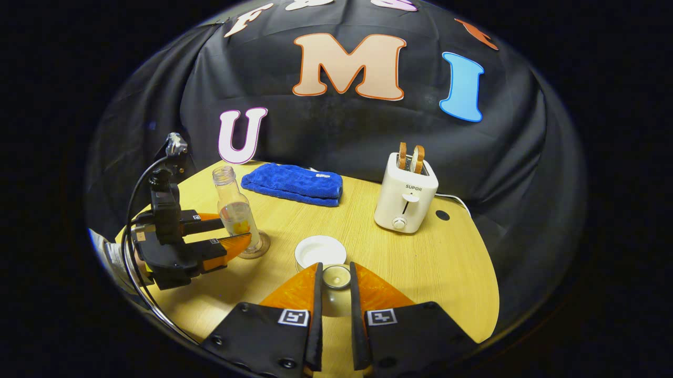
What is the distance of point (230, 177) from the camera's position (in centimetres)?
22.8

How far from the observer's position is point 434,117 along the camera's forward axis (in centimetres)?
43.1

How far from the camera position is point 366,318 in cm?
6.4

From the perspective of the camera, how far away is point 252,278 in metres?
0.25

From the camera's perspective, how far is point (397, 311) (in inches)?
2.55

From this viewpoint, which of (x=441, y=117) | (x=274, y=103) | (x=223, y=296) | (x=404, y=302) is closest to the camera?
(x=404, y=302)

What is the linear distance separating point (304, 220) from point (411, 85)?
0.58 m

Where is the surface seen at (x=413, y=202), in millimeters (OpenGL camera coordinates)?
(168, -20, -346)

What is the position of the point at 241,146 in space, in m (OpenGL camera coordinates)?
(-0.444, 0.253, -0.664)

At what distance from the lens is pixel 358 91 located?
0.46 meters

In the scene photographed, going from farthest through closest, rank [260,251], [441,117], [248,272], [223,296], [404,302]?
[441,117] > [260,251] > [248,272] > [223,296] > [404,302]

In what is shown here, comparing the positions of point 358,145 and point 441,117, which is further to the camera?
point 358,145

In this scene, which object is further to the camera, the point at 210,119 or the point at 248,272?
the point at 210,119

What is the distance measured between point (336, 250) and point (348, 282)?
164 mm

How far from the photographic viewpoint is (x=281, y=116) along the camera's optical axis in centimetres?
57.8

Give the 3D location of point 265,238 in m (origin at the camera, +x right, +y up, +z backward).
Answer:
(-0.164, -0.114, -0.352)

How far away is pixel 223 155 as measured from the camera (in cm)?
63.4

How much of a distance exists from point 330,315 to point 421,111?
60.2 cm

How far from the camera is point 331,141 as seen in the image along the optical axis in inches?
23.93

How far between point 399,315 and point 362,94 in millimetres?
601

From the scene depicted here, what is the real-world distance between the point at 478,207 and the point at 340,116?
67.9cm

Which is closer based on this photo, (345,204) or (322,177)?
(345,204)

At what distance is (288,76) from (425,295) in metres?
0.82
